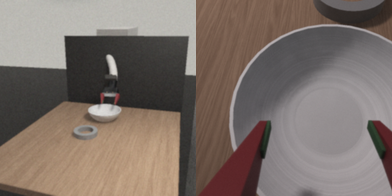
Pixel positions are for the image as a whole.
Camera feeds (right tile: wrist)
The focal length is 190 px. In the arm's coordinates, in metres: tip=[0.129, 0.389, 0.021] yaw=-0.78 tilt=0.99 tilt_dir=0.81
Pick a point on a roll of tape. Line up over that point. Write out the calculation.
Roll of tape: at (349, 9)
Where the gripper would land if lowered vertically: (316, 144)
Offset right in the picture ~ 0.054 m
Offset up in the picture ~ 0.179 m
Picture right, in the arm's axes = (cos(yaw), sin(yaw)) = (cos(-0.78), sin(-0.78)) = (0.711, -0.703)
Picture up, in the arm's axes = (-sin(yaw), cos(yaw)) = (0.703, 0.711)
Move = offset right * picture right + offset up * picture up = 0.054 * (0.711, -0.703) + 0.179 * (0.703, 0.711) = (0.164, 0.089) m
Target = tip + move = (0.129, 0.389) + (0.164, 0.089) = (0.293, 0.478) m
Distance to move = sqrt(0.164**2 + 0.089**2) = 0.187 m
Lined up to begin with (within 0.02 m)? 0.187 >= 0.02, so no
